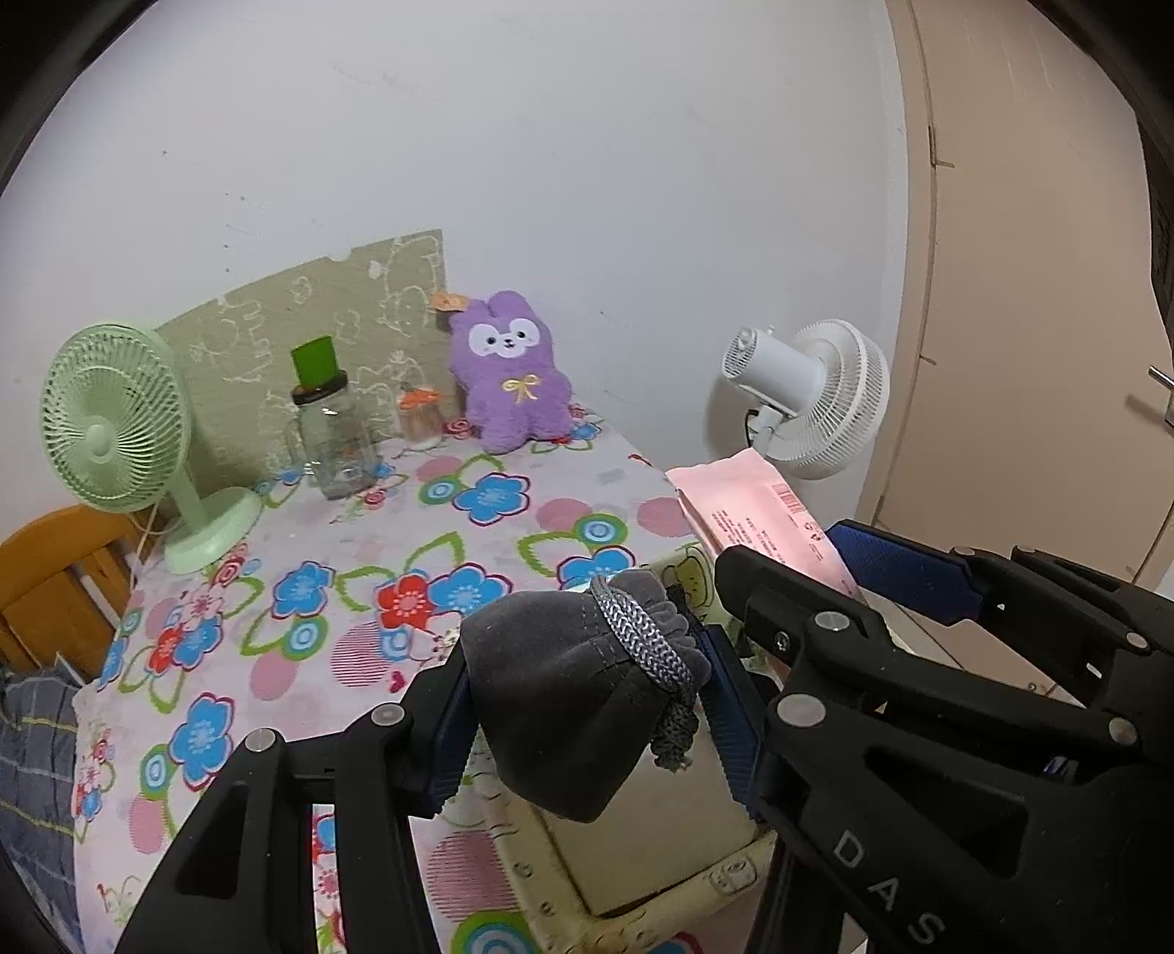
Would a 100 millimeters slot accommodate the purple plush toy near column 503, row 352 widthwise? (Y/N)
N.
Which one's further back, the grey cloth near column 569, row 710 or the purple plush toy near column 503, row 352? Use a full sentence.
Of the grey cloth near column 569, row 710 and the purple plush toy near column 503, row 352, the one farther from the camera is the purple plush toy.
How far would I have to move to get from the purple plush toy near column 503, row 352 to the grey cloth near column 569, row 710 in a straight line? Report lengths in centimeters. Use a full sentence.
A straight line from the purple plush toy near column 503, row 352 to the grey cloth near column 569, row 710 would be 50.1 centimeters long.
